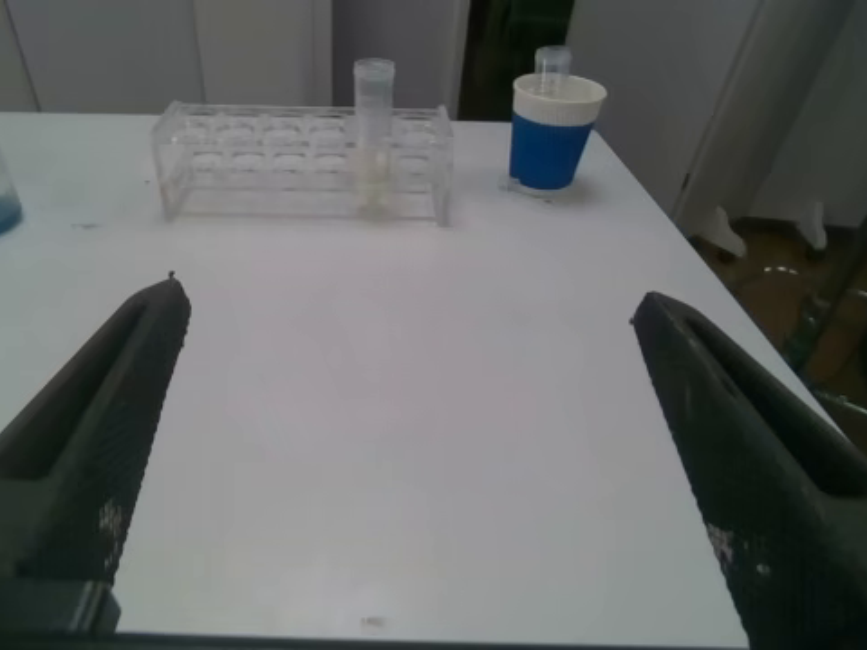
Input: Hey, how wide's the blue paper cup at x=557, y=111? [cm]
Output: Around 6.1 centimeters, I'd say.
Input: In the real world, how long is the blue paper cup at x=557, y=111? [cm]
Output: Maybe 9.2 centimeters.
